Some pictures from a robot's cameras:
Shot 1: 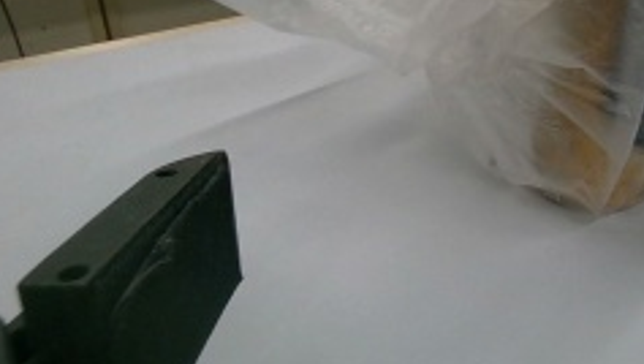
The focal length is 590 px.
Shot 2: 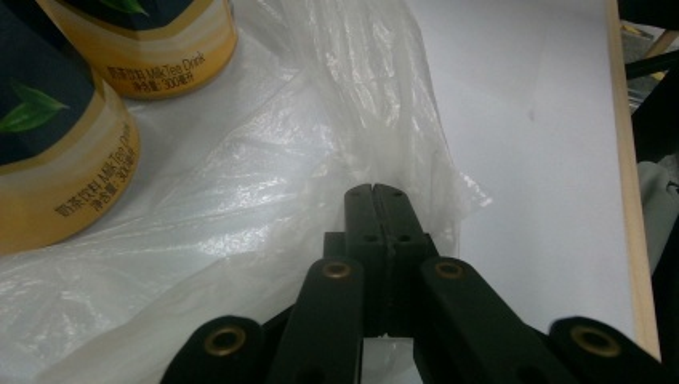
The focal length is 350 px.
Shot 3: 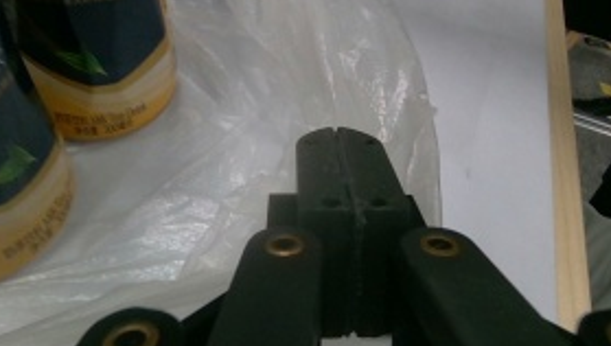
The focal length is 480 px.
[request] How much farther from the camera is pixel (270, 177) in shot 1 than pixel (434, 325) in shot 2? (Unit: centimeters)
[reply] 22.7
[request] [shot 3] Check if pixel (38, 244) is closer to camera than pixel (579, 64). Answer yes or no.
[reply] Yes.
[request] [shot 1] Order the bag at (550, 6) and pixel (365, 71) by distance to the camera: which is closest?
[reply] bag at (550, 6)
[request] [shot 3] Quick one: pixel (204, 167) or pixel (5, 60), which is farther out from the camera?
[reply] pixel (204, 167)
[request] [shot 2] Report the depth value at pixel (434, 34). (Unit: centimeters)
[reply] 16.0
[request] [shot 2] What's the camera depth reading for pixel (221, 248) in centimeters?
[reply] 10.6
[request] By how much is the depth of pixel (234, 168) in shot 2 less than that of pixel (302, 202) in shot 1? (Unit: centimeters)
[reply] 15.6
